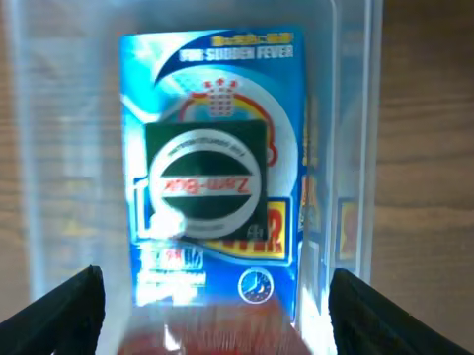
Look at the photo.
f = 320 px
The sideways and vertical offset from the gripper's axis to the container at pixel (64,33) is 10.5cm left and 7.0cm up.
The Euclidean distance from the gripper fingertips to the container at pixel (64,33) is 20.9cm.
